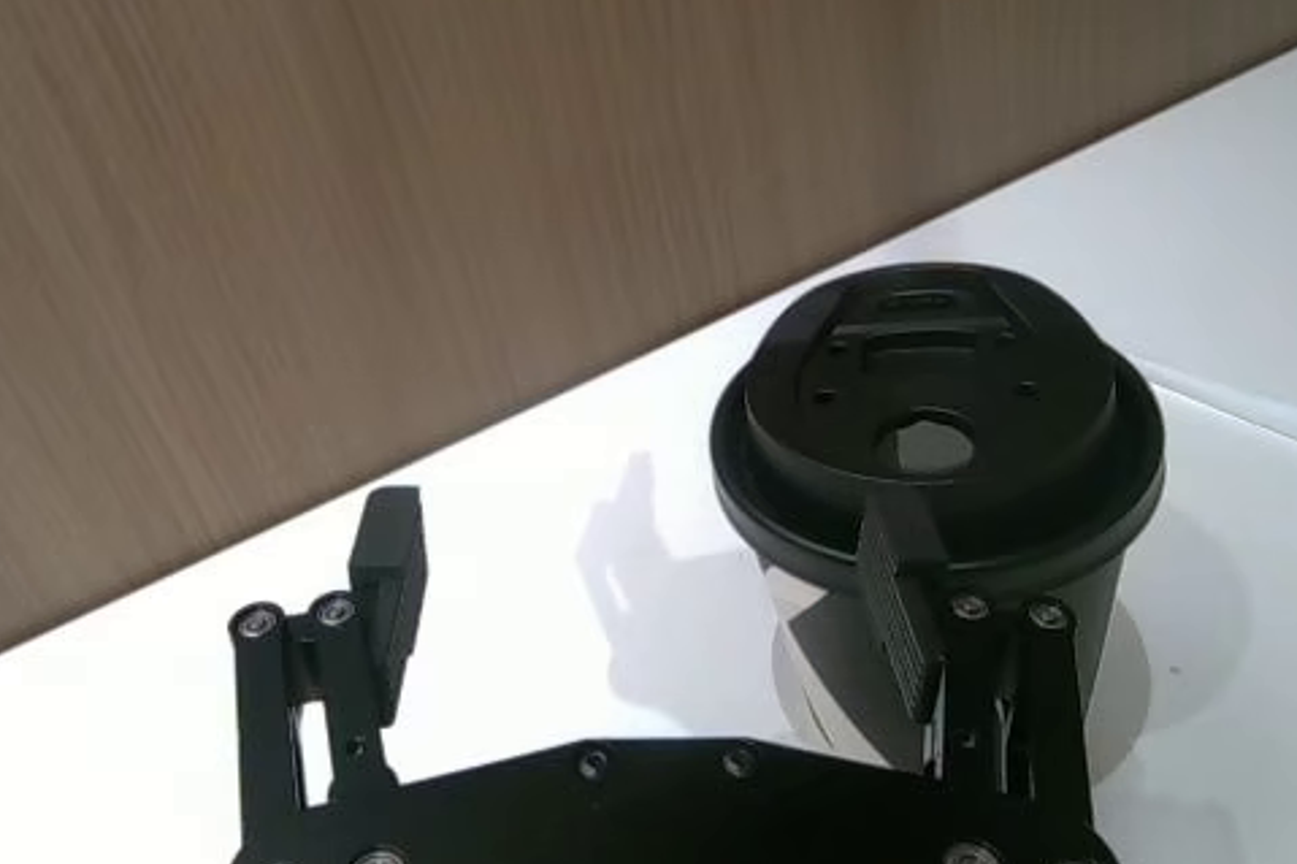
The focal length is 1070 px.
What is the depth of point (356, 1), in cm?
31.5
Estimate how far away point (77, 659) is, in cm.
35.7
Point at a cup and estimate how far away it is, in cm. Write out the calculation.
Pixel: (938, 459)
Opposite edges: (761, 558), (1162, 435)
Apparent size = √((1162 - 761)² + (558 - 435)²) = 419 px
True size ≈ 7.7 cm
Depth = focal length × true size / apparent size = 1070 × 7.7 / 419 = 19.7 cm
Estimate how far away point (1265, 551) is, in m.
0.297
